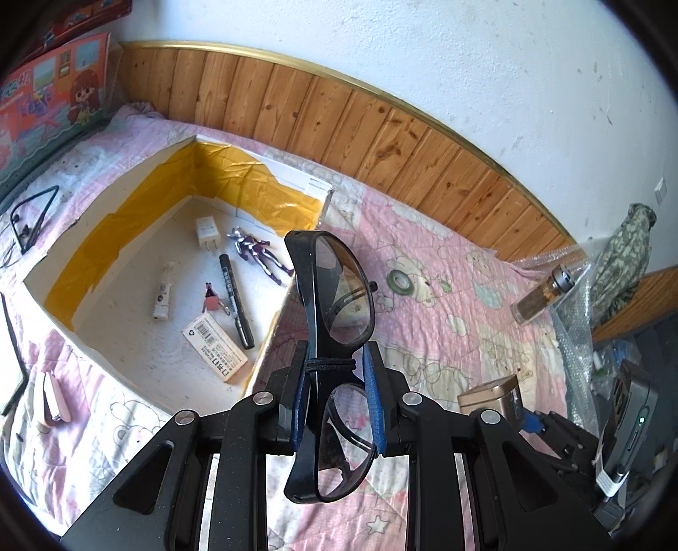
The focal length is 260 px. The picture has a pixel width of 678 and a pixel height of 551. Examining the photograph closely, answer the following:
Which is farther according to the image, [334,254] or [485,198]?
[485,198]

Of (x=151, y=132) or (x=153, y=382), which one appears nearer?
(x=153, y=382)

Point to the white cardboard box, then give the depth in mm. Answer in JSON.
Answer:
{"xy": [139, 338], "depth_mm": 229}

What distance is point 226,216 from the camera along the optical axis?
0.383m

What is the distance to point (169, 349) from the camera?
240 mm

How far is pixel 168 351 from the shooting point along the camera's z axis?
0.238 m

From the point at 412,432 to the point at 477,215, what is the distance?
70.6cm

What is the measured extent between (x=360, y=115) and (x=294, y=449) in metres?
0.593

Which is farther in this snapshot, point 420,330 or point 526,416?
point 420,330

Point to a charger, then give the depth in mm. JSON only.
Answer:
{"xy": [207, 230], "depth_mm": 328}

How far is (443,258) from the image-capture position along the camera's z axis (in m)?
0.559

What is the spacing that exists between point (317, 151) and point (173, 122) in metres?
0.381

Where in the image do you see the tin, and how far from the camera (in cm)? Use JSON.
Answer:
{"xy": [487, 393], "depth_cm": 16.9}

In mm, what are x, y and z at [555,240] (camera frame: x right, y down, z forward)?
(710, -129, 618)

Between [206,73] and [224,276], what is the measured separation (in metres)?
0.519

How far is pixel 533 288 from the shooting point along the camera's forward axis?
52.6cm

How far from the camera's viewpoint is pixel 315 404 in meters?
0.098

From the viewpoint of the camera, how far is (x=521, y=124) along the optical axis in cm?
41.7

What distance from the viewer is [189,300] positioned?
283 mm

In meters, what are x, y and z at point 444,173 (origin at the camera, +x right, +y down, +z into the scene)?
(0.264, -0.260, 0.561)
